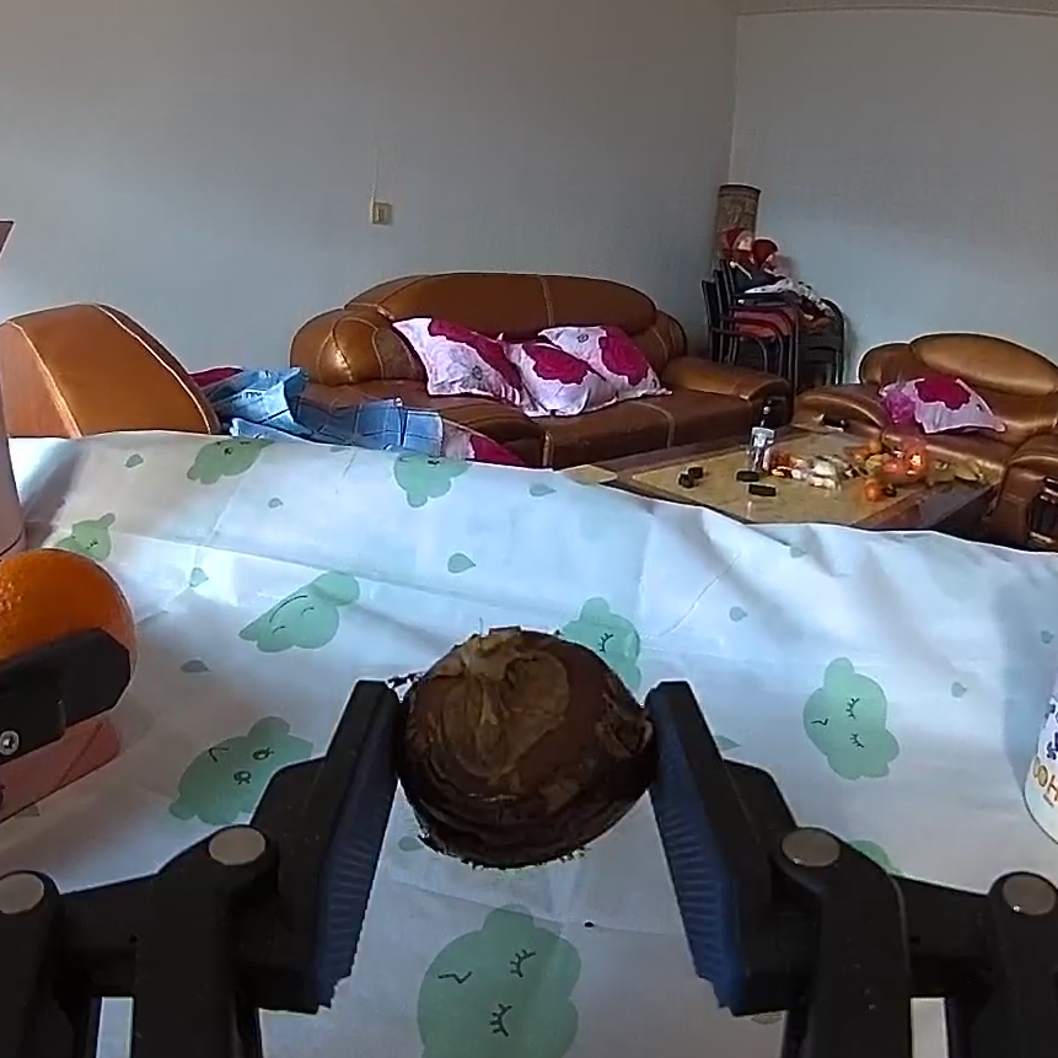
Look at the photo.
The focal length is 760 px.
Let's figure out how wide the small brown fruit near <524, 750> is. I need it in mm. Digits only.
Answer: 37
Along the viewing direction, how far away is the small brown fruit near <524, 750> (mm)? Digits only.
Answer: 104
